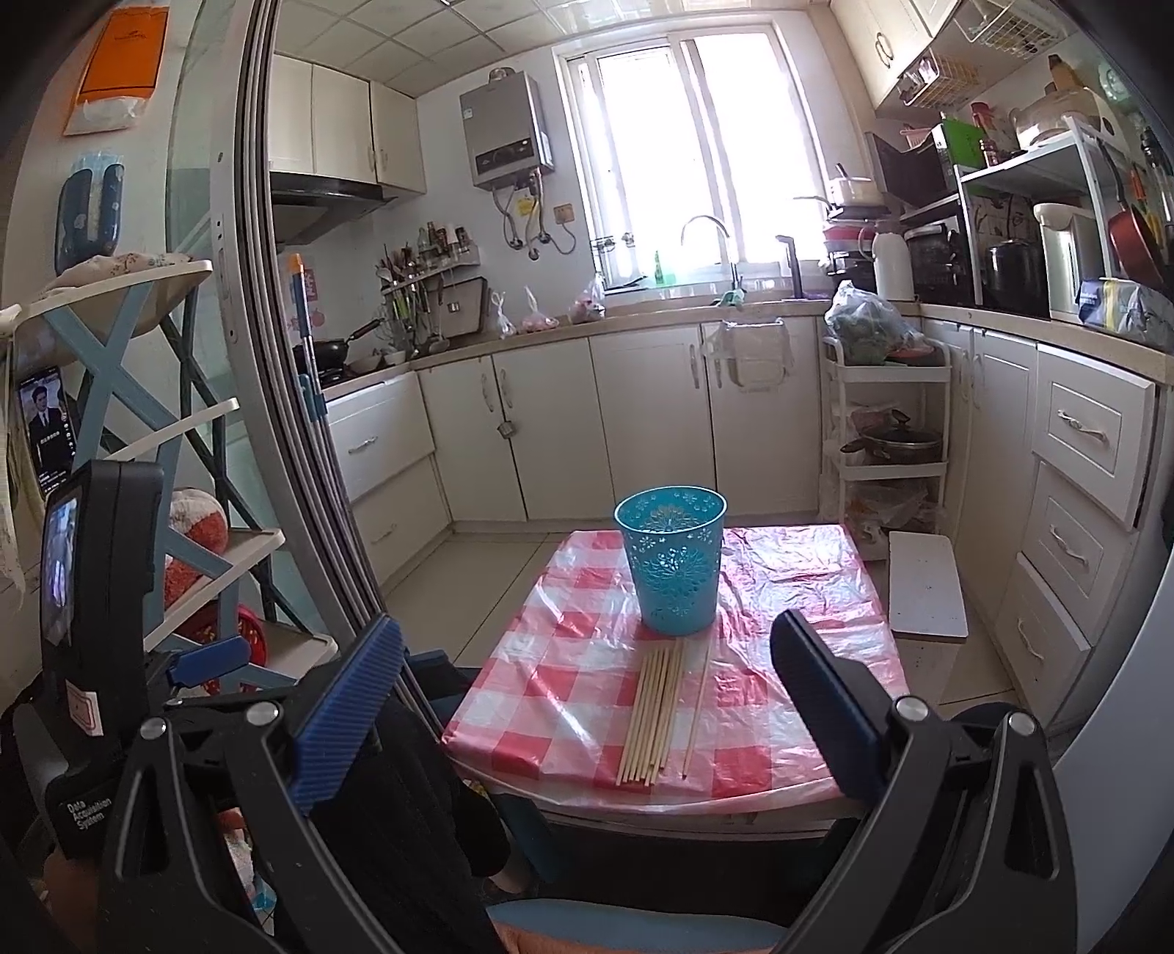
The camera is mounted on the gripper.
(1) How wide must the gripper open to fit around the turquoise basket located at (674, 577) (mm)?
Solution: Something like 109 millimeters.
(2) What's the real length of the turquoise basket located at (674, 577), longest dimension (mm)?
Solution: I'd say 195 millimeters.
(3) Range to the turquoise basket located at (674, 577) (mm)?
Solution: Looks like 506 millimeters.
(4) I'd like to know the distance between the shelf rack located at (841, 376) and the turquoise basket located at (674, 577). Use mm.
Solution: Roughly 868 millimeters.
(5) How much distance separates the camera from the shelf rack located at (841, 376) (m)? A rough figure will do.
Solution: I'd estimate 1.02 meters.
